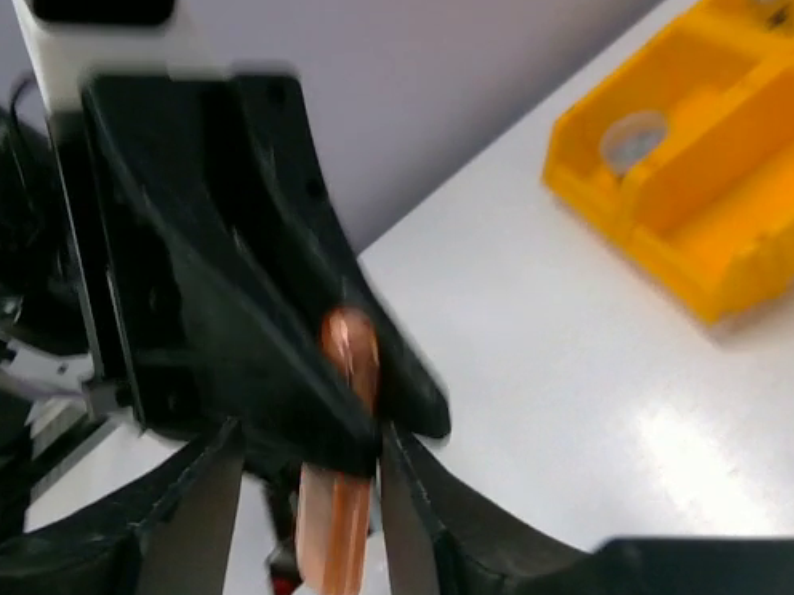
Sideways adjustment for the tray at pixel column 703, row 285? 0.282 m to the right
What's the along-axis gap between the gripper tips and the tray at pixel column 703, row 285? 0.259 m
